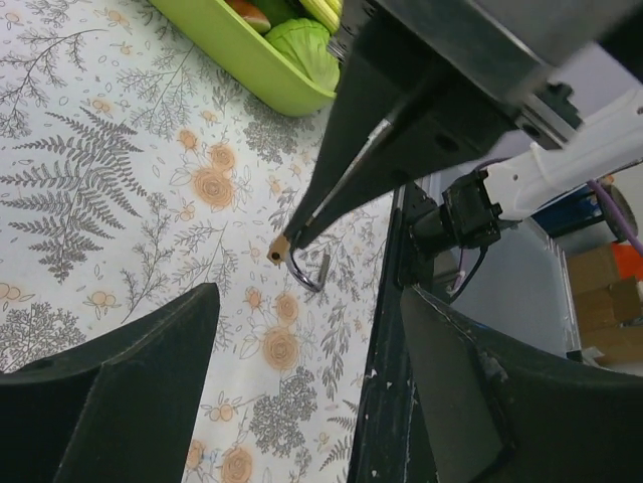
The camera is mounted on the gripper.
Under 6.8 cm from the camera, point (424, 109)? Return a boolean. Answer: false
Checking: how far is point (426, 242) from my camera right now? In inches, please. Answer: approx. 21.8 in
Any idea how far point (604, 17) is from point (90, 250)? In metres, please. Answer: approx. 0.329 m
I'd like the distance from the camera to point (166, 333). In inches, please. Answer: approx. 3.9 in
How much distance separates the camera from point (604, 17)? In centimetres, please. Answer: approx. 5.4 cm
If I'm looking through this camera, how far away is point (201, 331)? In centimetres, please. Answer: approx. 12.9 cm
